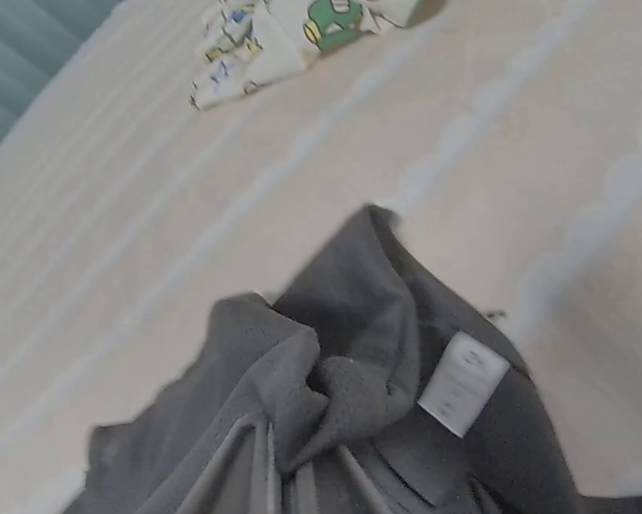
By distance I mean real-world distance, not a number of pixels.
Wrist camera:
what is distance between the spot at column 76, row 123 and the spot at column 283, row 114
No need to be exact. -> 45 cm.
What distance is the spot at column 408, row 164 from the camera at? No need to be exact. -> 19 cm.
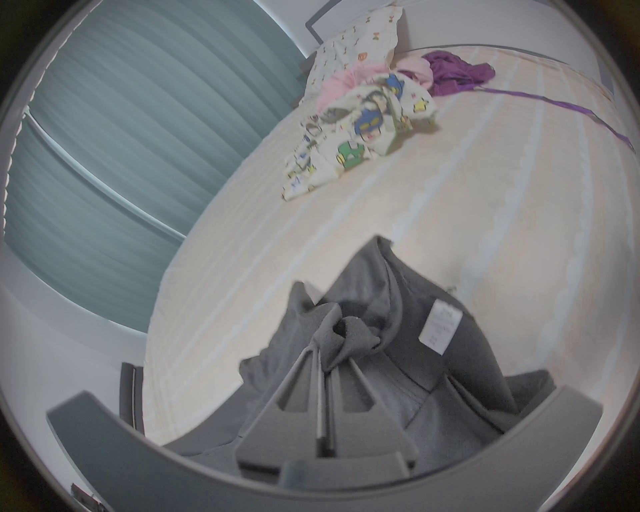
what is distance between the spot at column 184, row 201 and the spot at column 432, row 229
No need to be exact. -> 162 cm.
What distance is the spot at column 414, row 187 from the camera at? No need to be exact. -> 17 cm.
